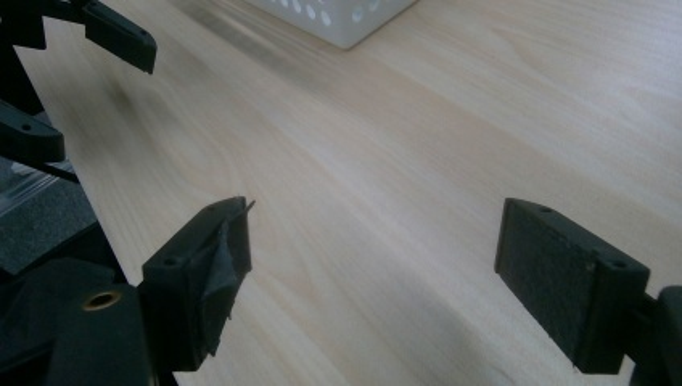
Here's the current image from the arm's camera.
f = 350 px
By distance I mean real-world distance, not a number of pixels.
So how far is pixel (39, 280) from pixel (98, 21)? 20.3cm
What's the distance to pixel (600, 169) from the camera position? 16.2cm
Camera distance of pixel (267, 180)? 18.9cm
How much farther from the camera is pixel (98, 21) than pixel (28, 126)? 4.8cm
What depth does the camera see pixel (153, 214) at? 18.9cm
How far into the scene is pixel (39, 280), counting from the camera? 26.8cm
